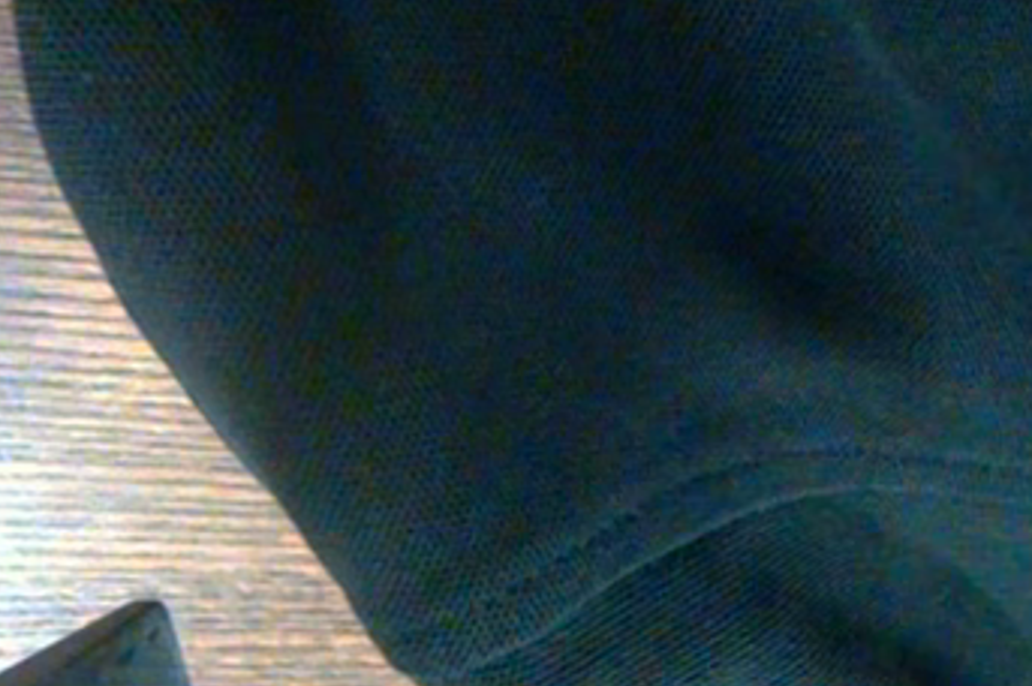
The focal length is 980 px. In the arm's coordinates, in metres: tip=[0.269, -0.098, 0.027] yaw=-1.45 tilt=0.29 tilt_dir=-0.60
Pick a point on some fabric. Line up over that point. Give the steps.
Fabric: at (846, 200)
Spot straight below the gripper: (620, 549)
Gap right in the image ≈ 0.031 m
Gap up in the image ≈ 0.040 m
Image right, in the arm's axes = (cos(yaw), sin(yaw)) = (cos(-1.45), sin(-1.45)) = (0.121, -0.993)
Image up, in the arm's axes = (-sin(yaw), cos(yaw)) = (0.993, 0.121)
Move = gap right · image right + gap up · image up = 0.031 · (0.121, -0.993) + 0.040 · (0.993, 0.121) = (0.043, -0.026) m
Target = tip + move = (0.269, -0.098) + (0.043, -0.026) = (0.312, -0.124) m
Distance to move = √(0.043² + (-0.026)²) = 0.050 m
Lined up already (within 0.02 m)? 0.050 ≥ 0.02, so no
